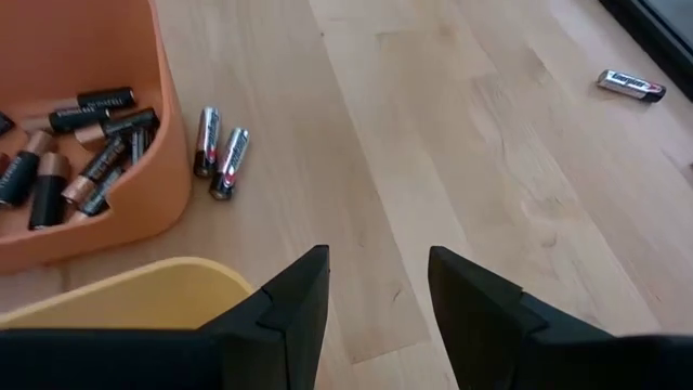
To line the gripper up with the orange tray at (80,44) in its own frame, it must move 7 centimetres up.
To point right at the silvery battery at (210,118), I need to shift 11 centimetres to the left and 2 centimetres up.
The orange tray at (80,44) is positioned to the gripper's left.
